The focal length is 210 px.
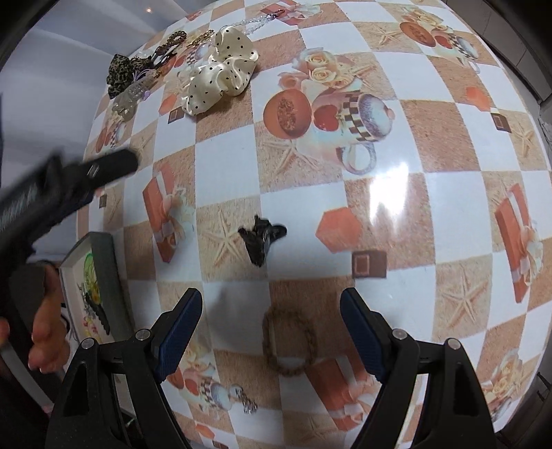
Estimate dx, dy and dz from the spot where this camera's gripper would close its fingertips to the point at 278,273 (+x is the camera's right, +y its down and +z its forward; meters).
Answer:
(0.005, -0.008, 0.028)

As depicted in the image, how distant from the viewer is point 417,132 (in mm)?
121

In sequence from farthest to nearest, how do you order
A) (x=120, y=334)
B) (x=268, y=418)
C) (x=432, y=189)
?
(x=120, y=334) → (x=268, y=418) → (x=432, y=189)

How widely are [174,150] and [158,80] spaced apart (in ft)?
0.531

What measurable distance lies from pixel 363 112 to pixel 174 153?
18.7 centimetres

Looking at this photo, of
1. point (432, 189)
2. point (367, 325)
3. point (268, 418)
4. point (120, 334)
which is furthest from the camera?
point (120, 334)

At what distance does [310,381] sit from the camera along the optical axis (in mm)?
146

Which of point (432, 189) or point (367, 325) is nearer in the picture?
point (367, 325)

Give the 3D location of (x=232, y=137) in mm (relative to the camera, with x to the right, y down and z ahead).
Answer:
(-35, -88, 175)

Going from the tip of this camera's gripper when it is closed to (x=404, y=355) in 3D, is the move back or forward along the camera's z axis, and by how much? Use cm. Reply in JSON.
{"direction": "back", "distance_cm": 7.3}

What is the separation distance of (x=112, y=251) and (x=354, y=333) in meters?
0.294

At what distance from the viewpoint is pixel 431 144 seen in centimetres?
11.8

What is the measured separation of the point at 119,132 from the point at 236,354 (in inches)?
13.93

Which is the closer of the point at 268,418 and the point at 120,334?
the point at 268,418

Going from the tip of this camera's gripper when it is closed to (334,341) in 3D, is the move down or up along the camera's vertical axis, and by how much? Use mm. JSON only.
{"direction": "down", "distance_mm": 43}

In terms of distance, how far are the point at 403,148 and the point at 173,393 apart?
0.361 metres

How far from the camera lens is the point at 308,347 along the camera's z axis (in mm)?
148

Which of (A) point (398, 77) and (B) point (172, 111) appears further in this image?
(B) point (172, 111)

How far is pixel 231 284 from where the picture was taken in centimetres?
17.1

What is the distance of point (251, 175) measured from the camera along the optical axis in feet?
0.548

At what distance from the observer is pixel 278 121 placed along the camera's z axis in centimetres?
16.0

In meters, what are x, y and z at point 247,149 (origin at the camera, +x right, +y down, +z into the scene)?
(-0.019, -0.073, 0.169)

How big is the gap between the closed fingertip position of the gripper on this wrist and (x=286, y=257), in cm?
3.5

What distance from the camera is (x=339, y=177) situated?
144 millimetres

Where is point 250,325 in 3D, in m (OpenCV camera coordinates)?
(-0.016, 0.074, 0.164)

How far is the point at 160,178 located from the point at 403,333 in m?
0.243

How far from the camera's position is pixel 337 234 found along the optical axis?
144 mm
